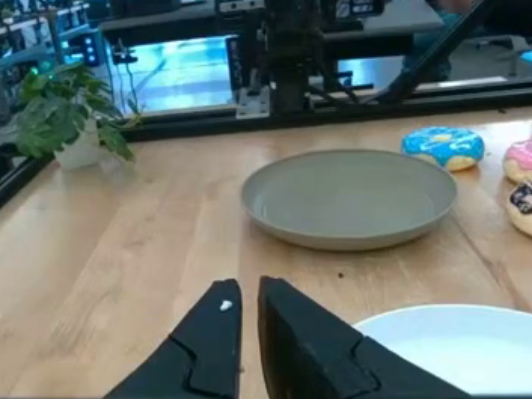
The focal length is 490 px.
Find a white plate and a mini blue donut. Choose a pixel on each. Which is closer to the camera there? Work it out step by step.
White plate: pixel (504, 351), depth ~ 27.5 cm
Mini blue donut: pixel (451, 146), depth ~ 51.7 cm
Depths: 27.5 < 51.7
Closer: white plate
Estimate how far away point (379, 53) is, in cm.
112.9
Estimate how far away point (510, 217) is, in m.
0.40
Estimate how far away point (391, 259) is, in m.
0.39
